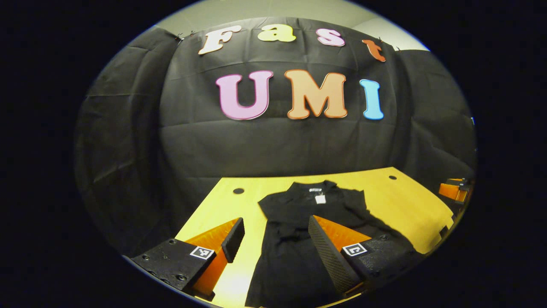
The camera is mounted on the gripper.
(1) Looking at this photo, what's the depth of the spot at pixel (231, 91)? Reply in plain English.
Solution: The spot at pixel (231, 91) sits about 62.6 centimeters away.
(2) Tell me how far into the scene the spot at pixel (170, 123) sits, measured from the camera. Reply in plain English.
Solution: It's about 65.5 centimeters away.
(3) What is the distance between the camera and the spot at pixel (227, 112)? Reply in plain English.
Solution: It's roughly 66.0 centimeters from the lens.
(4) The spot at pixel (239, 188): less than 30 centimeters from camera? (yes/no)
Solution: No
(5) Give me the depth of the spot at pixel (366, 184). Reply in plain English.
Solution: Maybe 55.6 centimeters.
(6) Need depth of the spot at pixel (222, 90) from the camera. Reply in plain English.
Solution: The depth is 62.2 centimeters.
